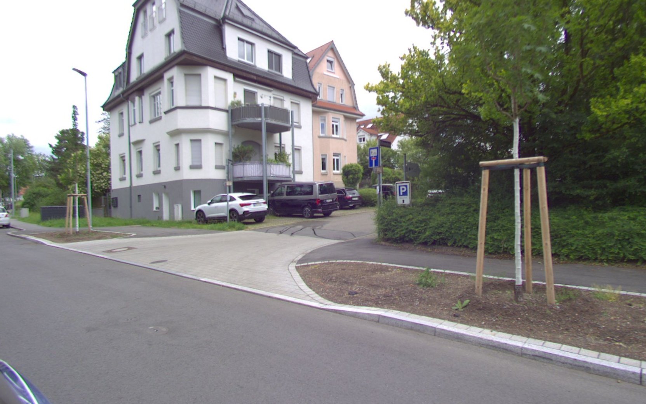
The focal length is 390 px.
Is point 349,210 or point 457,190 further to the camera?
point 349,210

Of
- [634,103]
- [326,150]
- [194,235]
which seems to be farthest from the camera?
[326,150]

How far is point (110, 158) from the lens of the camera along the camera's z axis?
1406 inches

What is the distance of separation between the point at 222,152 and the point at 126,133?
422 inches

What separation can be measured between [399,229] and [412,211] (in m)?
0.85

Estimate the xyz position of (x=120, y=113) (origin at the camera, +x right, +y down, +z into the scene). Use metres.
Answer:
(-15.75, -6.70, 30.70)

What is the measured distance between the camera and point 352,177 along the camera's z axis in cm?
2830

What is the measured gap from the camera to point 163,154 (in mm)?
24664

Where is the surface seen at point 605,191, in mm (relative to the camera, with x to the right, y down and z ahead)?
(6124, -213, 8201)

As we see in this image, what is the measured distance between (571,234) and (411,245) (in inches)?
146

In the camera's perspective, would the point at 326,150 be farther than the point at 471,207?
Yes

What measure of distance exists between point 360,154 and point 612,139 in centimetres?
4088

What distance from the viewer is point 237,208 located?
737 inches

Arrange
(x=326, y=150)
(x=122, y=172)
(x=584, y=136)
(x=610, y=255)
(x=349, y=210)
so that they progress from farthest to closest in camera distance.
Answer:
(x=326, y=150) → (x=122, y=172) → (x=349, y=210) → (x=584, y=136) → (x=610, y=255)

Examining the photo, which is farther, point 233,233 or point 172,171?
point 172,171

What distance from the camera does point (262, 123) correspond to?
22707 mm

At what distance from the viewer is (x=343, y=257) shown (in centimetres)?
872

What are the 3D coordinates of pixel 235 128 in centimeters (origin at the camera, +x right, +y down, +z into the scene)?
(-536, -442, 2400)

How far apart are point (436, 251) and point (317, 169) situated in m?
26.7

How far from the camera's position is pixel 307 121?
29694 millimetres

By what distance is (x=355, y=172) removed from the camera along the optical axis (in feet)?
93.5

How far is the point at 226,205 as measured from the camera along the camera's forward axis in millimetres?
19270

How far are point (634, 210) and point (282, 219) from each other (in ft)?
53.6
